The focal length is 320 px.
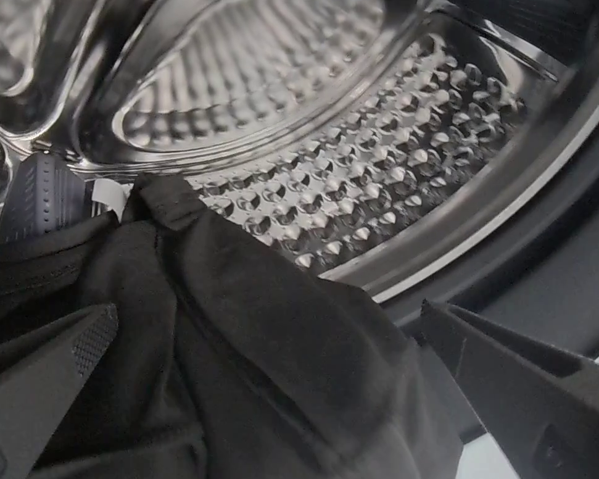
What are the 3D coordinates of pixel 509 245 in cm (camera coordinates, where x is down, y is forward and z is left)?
(0.7, 13.4, -9.4)

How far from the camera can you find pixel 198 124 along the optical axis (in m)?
0.29

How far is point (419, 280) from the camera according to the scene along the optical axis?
154mm

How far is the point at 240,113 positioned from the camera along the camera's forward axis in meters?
0.30

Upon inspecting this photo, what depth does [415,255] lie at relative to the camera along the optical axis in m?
0.16

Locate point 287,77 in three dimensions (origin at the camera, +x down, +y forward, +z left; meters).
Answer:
(-0.159, 0.290, 0.009)

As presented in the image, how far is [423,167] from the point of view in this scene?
0.873ft

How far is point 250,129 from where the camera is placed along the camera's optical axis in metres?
0.32

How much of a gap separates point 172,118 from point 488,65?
0.30m

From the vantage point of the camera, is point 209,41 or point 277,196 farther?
point 277,196

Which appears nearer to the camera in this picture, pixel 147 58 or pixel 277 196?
pixel 147 58

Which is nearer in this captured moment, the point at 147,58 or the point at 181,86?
the point at 147,58

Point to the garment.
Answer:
(262, 413)

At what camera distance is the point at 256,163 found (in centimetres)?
32.7

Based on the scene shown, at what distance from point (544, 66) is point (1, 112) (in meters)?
0.46

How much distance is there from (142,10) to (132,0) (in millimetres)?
10

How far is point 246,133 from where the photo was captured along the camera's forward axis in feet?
1.05

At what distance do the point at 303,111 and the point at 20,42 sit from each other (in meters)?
0.28
